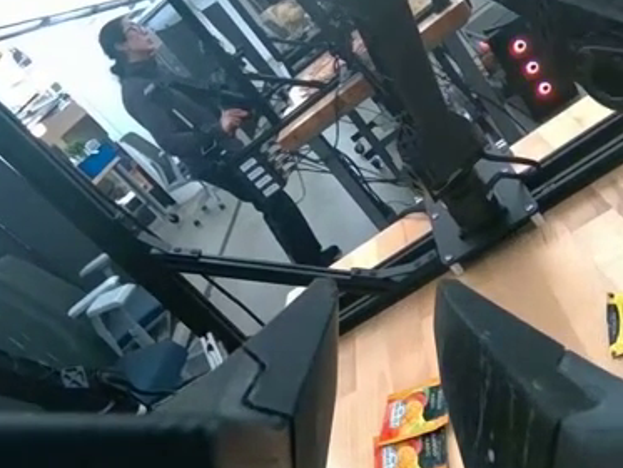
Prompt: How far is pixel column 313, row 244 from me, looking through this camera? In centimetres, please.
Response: 270.0 cm

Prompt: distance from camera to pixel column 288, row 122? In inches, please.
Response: 81.9 in

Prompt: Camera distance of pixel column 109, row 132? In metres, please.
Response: 4.928 m

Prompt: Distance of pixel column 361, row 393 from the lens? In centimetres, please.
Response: 59.7 cm

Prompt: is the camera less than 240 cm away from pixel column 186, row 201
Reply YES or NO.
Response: NO

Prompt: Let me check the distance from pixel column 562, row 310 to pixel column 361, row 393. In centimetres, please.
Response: 23.1 cm

